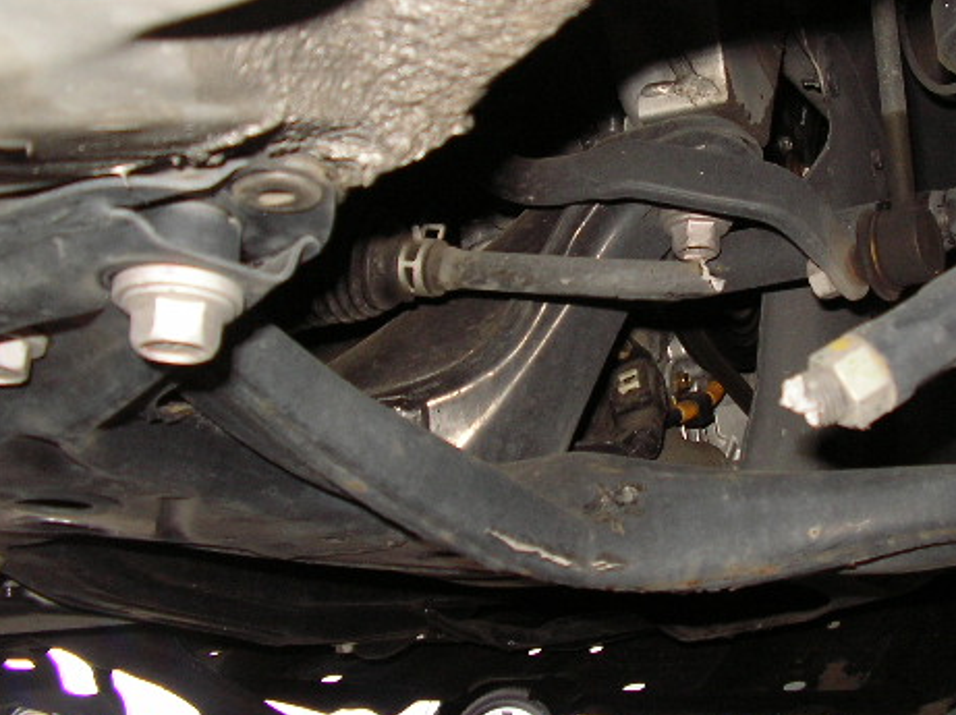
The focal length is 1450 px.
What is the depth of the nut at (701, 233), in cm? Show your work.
Opposite edges: (663, 222), (730, 222)
Actual size ≈ 2.9 cm
Size in pixels = 730 − 663 = 67 px
Distance from the camera = focal length × actual size / size in pixels = 1450 × 2.9 / 67 = 62.8 cm
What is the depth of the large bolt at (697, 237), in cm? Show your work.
Opposite edges: (664, 225), (730, 225)
Actual size ≈ 2.9 cm
Size in pixels = 730 − 664 = 66 px
Distance from the camera = focal length × actual size / size in pixels = 1450 × 2.9 / 66 = 63.7 cm
